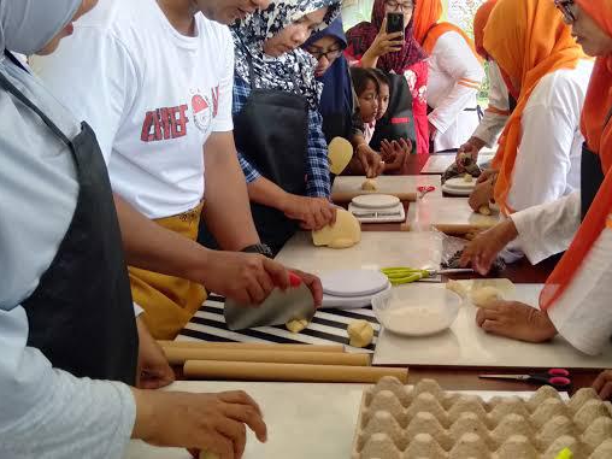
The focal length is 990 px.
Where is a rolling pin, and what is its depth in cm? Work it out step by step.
Pixel: (288, 372)
Edge pixels: (184, 370), (406, 375)
Apparent size = √((406 − 184)² + (375 − 370)²) = 222 px
True size ≈ 40.5 cm
Distance from the camera = focal length × true size ÷ apparent size = 990 × 40.5 ÷ 222 = 180.6 cm
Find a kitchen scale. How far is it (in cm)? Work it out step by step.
Pixel: (352, 288)
Edge pixels: (323, 293), (389, 282)
Apparent size = √((389 − 323)² + (293 − 282)²) = 67 px
True size ≈ 14.8 cm
Distance from the camera = focal length × true size ÷ apparent size = 990 × 14.8 ÷ 67 = 218.7 cm
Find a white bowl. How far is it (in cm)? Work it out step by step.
Pixel: (416, 309)
Edge pixels: (374, 310), (460, 306)
Apparent size = √((460 − 374)² + (310 − 306)²) = 86 px
True size ≈ 18.0 cm
Distance from the camera = focal length × true size ÷ apparent size = 990 × 18.0 ÷ 86 = 207.2 cm
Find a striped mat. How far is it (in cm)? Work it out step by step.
Pixel: (313, 334)
Edge pixels: (186, 327), (378, 329)
Apparent size = √((378 − 186)² + (329 − 327)²) = 192 px
True size ≈ 40.1 cm
Distance from the camera = focal length × true size ÷ apparent size = 990 × 40.1 ÷ 192 = 206.8 cm
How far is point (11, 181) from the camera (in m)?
1.31
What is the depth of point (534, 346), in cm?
196.9
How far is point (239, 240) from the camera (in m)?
2.48
